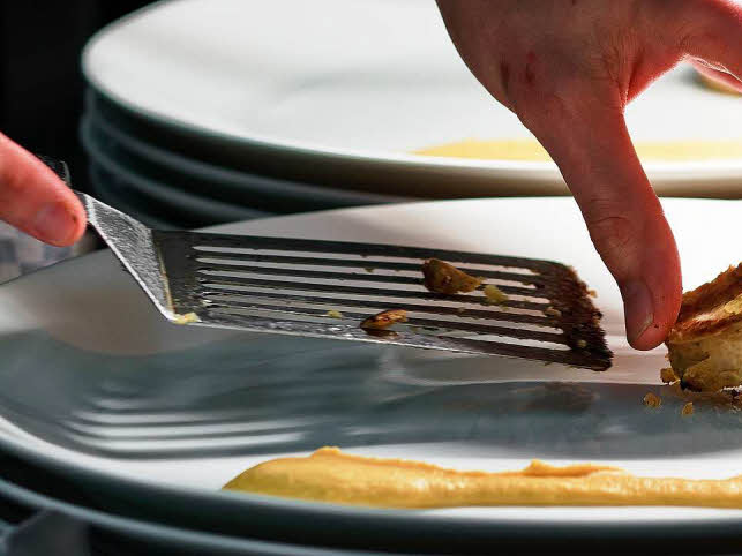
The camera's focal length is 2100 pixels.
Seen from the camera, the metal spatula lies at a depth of 0.607 metres.
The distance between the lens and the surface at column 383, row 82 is 0.897 metres.
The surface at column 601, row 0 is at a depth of 0.591 metres.
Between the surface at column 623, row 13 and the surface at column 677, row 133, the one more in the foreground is the surface at column 623, row 13.
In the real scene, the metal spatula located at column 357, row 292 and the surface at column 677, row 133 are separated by 0.242 metres, point to point.
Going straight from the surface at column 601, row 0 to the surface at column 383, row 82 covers 0.320 metres.
